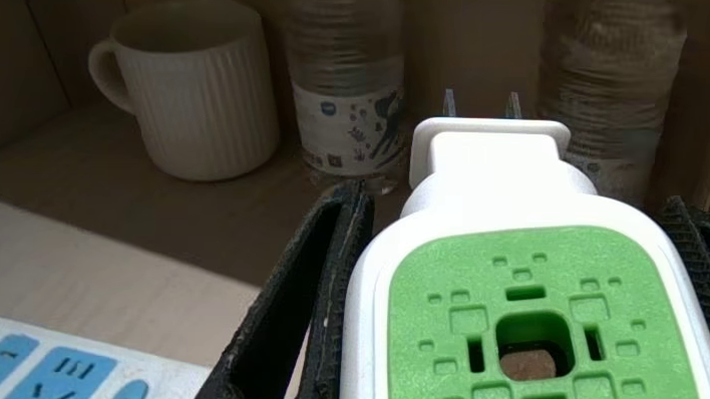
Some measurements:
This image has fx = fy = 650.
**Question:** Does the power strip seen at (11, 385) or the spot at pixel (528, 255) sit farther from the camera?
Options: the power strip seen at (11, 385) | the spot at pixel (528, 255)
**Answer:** the power strip seen at (11, 385)

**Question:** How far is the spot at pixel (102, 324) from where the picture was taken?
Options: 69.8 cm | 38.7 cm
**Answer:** 38.7 cm

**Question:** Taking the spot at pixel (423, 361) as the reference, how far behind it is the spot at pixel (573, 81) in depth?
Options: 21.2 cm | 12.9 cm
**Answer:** 21.2 cm

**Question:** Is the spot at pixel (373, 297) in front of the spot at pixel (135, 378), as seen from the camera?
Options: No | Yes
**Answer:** Yes

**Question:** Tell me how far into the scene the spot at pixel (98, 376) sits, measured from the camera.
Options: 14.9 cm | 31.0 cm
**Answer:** 31.0 cm

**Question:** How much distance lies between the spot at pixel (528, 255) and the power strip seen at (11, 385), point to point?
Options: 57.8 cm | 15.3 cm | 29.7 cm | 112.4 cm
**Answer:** 29.7 cm

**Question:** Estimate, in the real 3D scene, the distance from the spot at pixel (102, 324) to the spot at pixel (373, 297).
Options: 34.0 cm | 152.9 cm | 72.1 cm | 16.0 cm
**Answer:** 34.0 cm

